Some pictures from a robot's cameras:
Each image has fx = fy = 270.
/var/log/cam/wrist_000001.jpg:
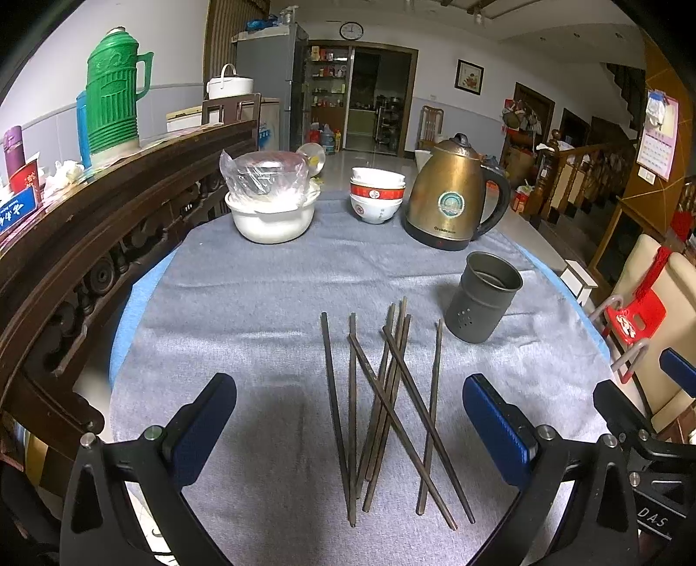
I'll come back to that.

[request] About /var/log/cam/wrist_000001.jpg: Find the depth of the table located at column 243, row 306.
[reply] 0.352 m
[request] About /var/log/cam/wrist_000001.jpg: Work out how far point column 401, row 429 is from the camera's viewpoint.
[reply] 0.241 m
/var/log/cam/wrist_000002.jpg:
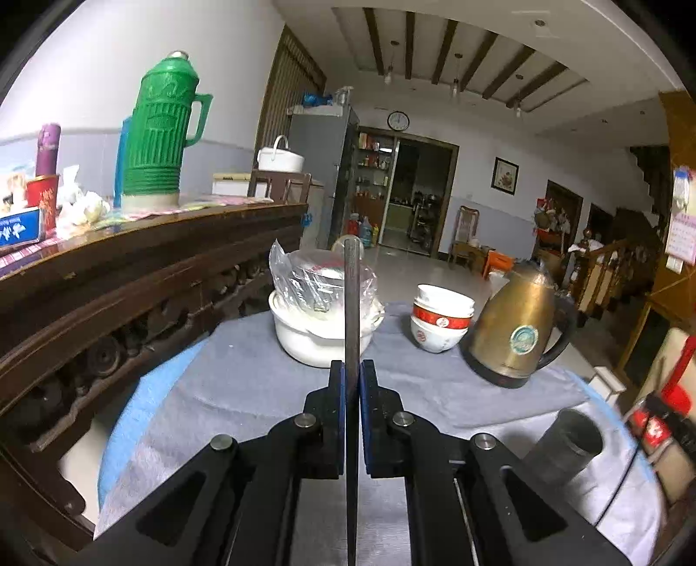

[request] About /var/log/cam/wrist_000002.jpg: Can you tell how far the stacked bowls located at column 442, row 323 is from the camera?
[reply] 0.440 m
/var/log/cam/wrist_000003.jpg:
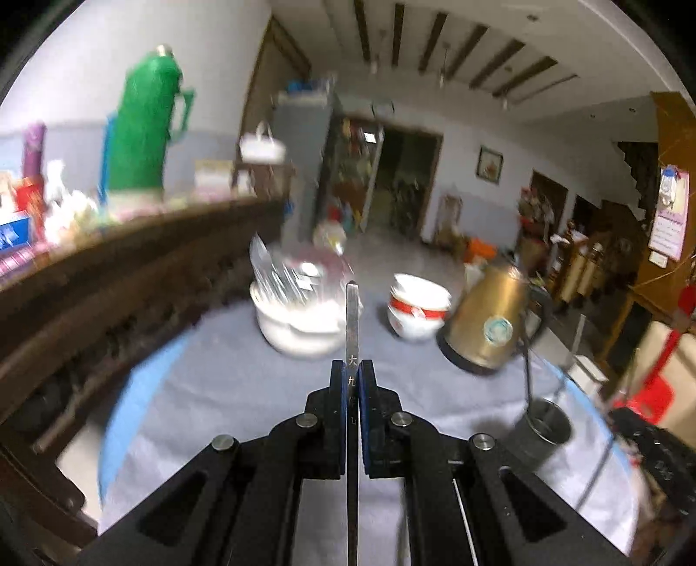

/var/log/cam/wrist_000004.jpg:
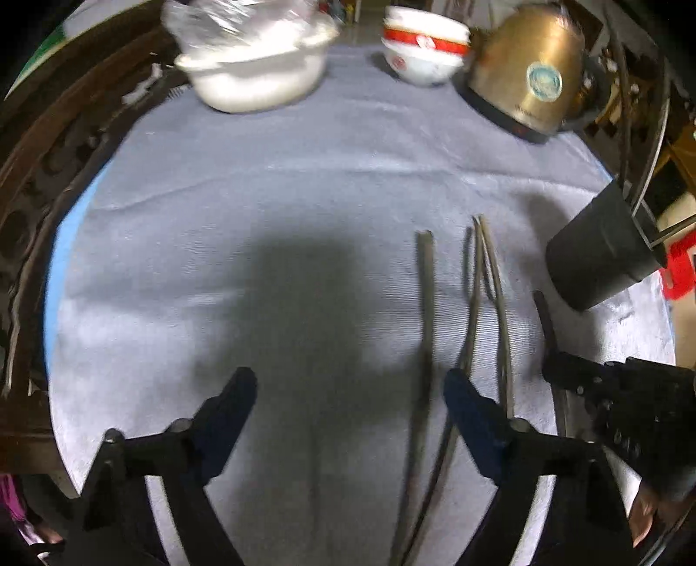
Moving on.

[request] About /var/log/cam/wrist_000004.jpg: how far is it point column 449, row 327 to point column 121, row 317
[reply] 0.227 m
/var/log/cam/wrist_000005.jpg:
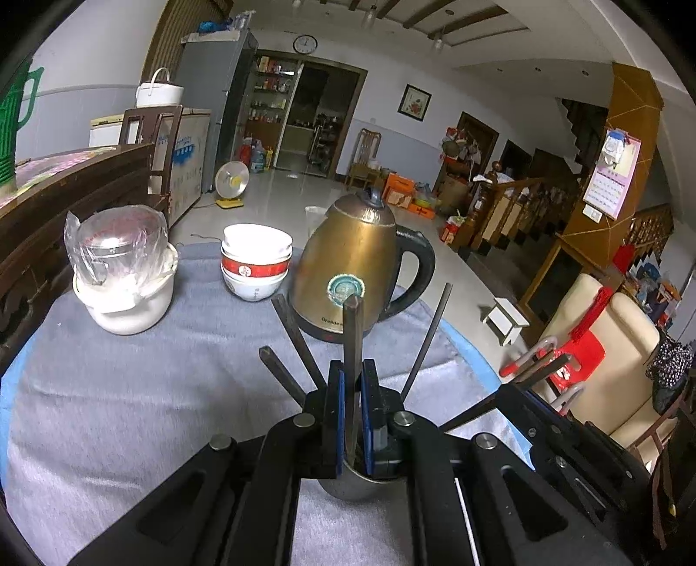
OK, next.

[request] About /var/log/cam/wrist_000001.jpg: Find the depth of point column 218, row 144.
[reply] 0.559 m
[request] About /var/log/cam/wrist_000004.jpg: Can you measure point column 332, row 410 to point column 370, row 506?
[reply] 0.064 m
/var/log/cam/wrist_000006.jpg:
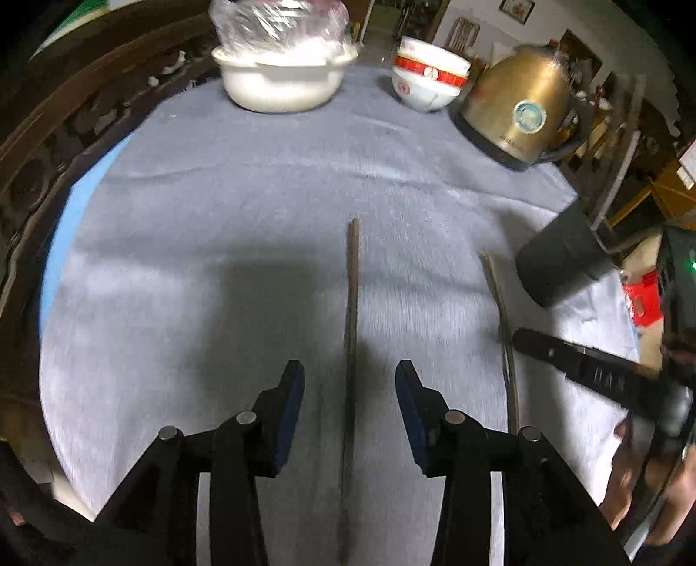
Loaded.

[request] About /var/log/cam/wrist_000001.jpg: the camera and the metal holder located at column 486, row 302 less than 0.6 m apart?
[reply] yes
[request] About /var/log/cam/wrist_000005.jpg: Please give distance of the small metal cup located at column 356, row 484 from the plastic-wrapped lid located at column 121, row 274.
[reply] 0.343 m
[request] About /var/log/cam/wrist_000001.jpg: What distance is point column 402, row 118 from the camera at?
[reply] 3.810 m
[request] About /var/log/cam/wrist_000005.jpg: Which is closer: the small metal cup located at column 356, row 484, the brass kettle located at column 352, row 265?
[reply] the small metal cup
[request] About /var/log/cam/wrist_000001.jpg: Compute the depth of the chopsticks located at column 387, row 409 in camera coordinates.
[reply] 0.254 m
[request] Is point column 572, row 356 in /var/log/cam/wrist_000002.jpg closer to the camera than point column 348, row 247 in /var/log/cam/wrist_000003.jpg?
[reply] yes
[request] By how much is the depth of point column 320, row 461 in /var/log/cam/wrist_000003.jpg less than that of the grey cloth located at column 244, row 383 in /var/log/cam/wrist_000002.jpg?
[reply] 0.271 m
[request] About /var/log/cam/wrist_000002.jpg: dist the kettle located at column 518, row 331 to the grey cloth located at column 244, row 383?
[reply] 0.434 m
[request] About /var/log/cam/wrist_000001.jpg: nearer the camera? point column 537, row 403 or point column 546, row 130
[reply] point column 537, row 403
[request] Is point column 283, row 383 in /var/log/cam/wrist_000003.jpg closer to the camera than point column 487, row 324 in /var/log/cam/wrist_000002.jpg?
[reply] yes
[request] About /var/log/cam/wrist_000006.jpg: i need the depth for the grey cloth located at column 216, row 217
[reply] 0.186 m
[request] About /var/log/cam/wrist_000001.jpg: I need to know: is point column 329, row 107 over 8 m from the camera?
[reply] no
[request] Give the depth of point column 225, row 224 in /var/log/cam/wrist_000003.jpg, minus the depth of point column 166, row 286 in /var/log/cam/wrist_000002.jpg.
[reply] 0.173 m
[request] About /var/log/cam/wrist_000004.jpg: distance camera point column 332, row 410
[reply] 0.137 m
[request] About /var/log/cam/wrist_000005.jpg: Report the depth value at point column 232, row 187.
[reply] 2.133 m
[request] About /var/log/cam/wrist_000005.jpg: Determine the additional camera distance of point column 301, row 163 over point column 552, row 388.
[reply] 2.929 m
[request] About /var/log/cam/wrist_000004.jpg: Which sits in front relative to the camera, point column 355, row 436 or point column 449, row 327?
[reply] point column 355, row 436
